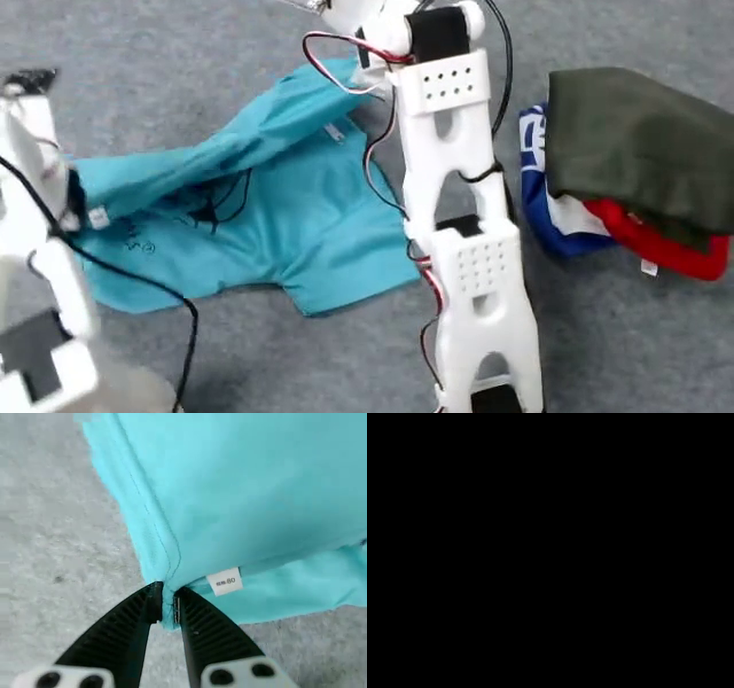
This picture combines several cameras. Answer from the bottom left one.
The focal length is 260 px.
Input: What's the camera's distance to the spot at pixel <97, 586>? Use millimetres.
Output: approx. 187 millimetres
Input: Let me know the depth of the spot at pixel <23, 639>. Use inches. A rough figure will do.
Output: approx. 8 inches
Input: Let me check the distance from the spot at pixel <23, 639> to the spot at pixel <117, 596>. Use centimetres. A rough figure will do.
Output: approx. 9 centimetres
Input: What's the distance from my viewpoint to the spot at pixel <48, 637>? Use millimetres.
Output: approx. 205 millimetres
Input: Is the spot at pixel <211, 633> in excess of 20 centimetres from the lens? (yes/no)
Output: no
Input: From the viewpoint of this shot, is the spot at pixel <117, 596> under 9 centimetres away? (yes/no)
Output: no
